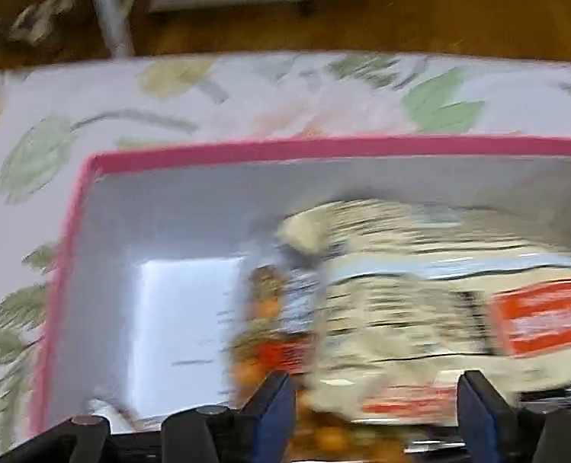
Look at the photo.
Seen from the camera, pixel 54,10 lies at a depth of 1.264 metres.
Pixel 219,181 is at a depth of 0.312 metres.
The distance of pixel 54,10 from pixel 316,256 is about 1.261 metres.
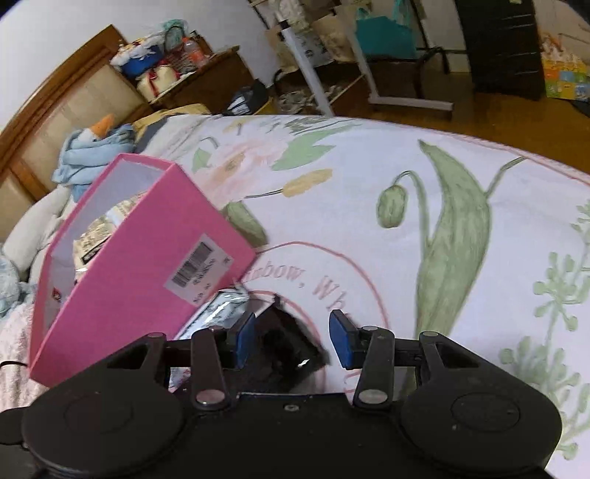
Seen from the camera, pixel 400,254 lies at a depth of 0.169 metres.
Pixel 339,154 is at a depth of 0.266 metres.
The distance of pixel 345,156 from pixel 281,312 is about 0.170 metres.
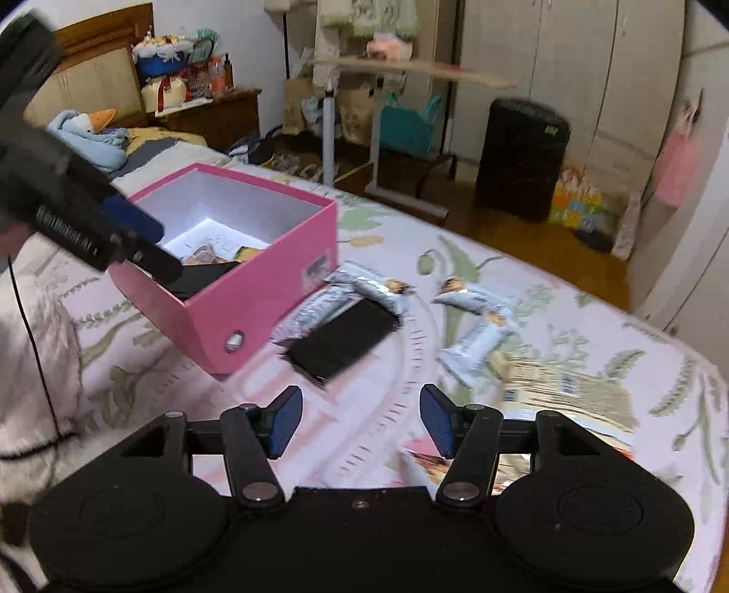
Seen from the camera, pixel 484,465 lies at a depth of 0.065 metres.
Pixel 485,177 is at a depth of 1.431 metres.
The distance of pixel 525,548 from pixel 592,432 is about 0.274 metres.
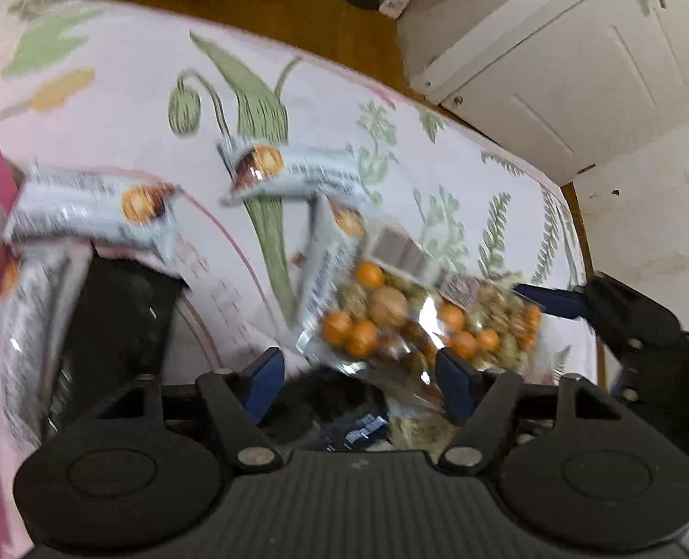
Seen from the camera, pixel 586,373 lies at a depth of 0.357 metres.
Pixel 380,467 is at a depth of 0.058 metres.
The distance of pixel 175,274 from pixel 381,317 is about 0.109 metres.
